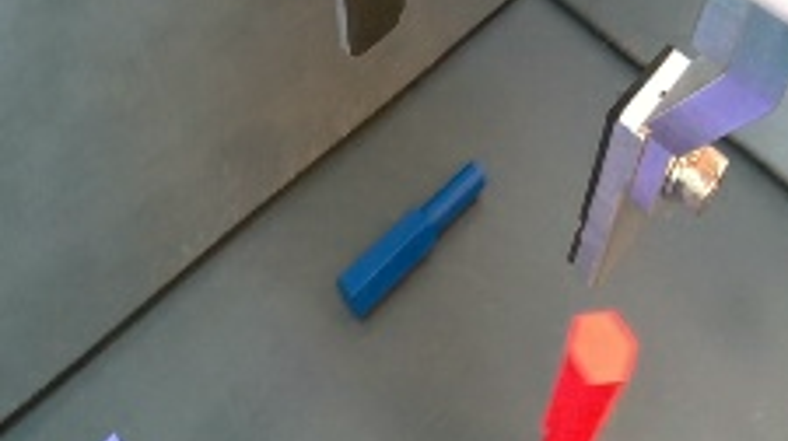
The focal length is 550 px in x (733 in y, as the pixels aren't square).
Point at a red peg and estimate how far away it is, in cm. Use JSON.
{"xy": [600, 358], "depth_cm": 18.7}
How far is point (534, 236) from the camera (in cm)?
33.2
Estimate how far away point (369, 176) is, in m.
0.35
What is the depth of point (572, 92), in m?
0.39
